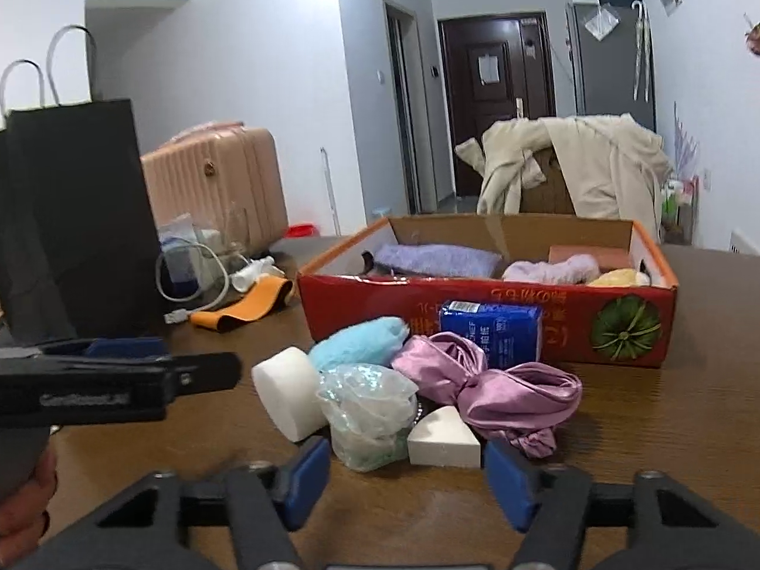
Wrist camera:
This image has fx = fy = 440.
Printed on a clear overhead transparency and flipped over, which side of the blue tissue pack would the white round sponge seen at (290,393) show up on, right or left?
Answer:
right
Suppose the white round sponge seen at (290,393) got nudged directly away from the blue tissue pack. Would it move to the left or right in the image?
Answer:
left
